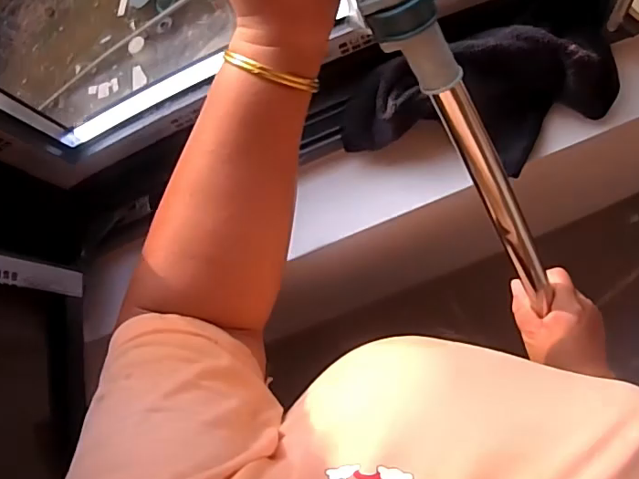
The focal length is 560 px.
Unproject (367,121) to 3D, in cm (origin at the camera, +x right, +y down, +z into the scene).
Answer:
(4.8, -11.8, 54.8)

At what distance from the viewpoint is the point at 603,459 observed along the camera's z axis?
0.248 metres

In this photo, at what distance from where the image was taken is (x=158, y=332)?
32.6 cm

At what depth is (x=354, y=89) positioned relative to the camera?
0.544m

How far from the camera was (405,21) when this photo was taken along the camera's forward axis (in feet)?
1.000

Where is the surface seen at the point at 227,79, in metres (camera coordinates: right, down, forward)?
(-0.057, -0.098, 0.331)

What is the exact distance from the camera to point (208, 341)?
1.083 ft

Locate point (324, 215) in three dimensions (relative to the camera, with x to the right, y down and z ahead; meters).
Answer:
(0.006, -0.026, 0.596)

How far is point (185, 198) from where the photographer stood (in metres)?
0.345

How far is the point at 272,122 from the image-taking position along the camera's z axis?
333mm

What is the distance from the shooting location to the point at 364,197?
0.584m

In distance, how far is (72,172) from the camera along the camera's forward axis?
1.810ft
